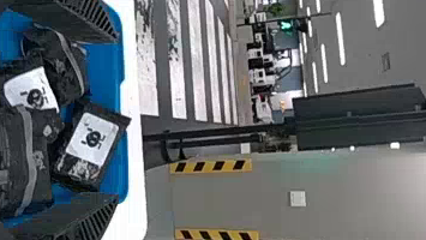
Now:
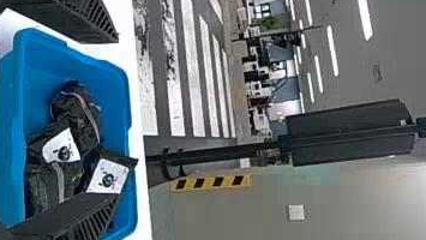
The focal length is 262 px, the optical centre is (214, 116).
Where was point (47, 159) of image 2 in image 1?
[11, 100]
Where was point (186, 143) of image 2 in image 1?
[187, 126]
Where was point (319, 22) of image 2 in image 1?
[328, 9]
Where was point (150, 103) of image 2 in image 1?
[151, 83]
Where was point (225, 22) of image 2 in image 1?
[230, 6]
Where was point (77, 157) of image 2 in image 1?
[53, 105]
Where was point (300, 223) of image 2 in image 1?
[301, 210]
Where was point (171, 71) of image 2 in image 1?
[173, 51]
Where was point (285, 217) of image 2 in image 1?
[285, 204]
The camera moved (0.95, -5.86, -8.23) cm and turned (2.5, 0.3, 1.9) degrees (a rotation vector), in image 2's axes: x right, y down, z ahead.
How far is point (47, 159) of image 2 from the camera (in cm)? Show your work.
In image 1: (11, 100)
Lens distortion: small
Corrected for the turn = (11, 100) rotated by (-2.5, -0.3, -1.9) degrees = (9, 118)
Parallax in y = 118 - 159 = -41 px
Pixels from centre = 118 - 116 = 2 px
Depth = (focal length * move down - pixels from centre * move ahead) / parallax = (262 * (-5.86) - 2 * (-8.23)) / (-41) = (-1535.32 - (-16.46)) / (-41) = -1518.86 / (-41) = 37.0 cm
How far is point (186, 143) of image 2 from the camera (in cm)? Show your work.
In image 1: (187, 126)
Lens distortion: small
Corrected for the turn = (187, 126) rotated by (-2.5, -0.3, -1.9) degrees = (186, 138)
Parallax in y = 138 - 143 = -5 px, too small to triangulate
Depth: about 321.3 cm
